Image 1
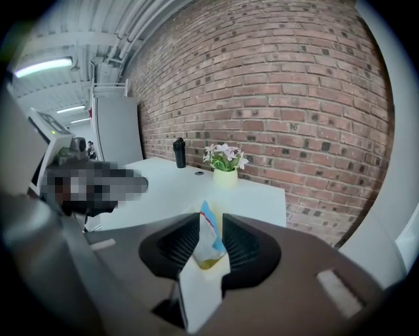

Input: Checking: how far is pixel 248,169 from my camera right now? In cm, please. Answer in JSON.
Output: {"estimate_cm": 51.3}
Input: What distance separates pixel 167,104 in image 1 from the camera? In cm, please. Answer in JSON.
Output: {"estimate_cm": 72.2}
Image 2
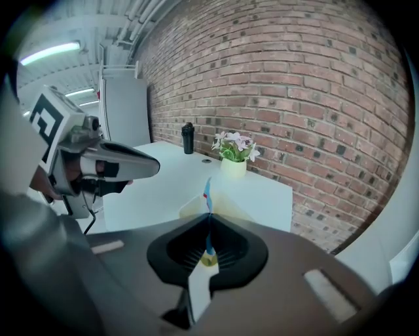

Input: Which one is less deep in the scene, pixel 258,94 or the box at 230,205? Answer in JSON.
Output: {"estimate": "box at 230,205"}
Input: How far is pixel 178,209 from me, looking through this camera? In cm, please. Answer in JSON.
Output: {"estimate_cm": 27.5}
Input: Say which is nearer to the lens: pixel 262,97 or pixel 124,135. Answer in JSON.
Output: {"estimate": "pixel 262,97"}
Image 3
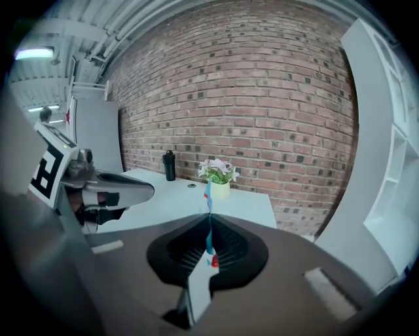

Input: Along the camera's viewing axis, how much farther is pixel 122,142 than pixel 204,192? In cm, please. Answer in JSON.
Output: {"estimate_cm": 42.2}
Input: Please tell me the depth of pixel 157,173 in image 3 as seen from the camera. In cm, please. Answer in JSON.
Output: {"estimate_cm": 77.9}
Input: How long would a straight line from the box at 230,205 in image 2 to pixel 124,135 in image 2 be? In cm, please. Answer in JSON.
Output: {"estimate_cm": 133.0}
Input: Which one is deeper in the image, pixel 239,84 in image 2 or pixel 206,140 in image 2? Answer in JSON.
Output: {"estimate": "pixel 206,140 in image 2"}
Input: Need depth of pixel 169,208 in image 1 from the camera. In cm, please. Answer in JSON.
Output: {"estimate_cm": 32.2}
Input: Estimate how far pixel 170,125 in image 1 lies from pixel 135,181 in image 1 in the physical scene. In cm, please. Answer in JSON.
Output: {"estimate_cm": 78.1}
